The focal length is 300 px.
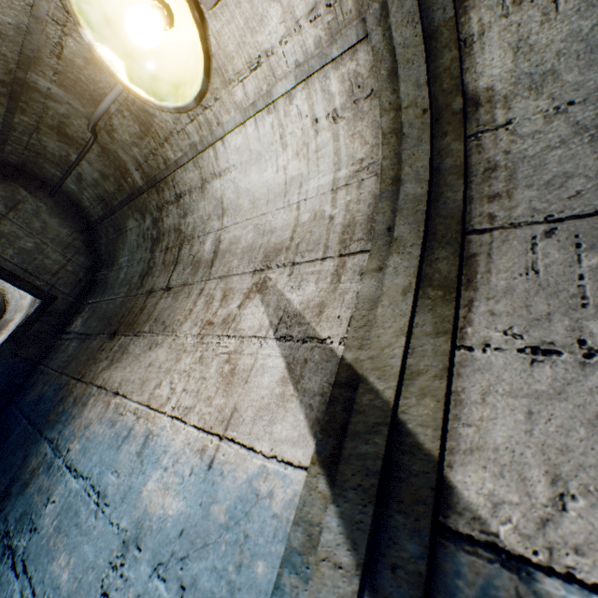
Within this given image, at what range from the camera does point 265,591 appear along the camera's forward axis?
60 cm

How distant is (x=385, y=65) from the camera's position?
3.39 feet

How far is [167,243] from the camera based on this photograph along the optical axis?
2.17 m

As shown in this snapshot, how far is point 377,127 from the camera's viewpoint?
1.11m

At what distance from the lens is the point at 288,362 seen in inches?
36.8

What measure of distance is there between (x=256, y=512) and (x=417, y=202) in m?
0.92

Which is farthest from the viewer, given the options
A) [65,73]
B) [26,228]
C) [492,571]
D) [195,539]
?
[26,228]

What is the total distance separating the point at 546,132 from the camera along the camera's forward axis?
0.77 metres

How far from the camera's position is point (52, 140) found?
2.33 meters

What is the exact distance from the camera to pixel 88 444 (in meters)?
1.36

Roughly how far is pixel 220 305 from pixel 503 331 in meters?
1.11

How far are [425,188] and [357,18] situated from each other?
2.37ft

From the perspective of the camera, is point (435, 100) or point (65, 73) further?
point (65, 73)

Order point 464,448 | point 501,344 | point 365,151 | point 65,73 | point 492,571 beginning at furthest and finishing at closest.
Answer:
1. point 65,73
2. point 365,151
3. point 501,344
4. point 464,448
5. point 492,571

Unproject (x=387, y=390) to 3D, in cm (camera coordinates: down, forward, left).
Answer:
(19, 63, -19)

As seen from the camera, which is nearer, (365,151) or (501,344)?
(501,344)

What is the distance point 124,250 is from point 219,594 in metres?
2.75

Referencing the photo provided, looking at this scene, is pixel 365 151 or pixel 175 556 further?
pixel 365 151

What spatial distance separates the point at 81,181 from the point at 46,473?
7.85 ft

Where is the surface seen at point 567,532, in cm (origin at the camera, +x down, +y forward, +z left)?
(33, 42, -38)

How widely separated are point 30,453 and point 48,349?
157 centimetres

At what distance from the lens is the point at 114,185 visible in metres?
2.49

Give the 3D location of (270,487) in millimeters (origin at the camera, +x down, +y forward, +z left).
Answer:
(454, 722, 69)
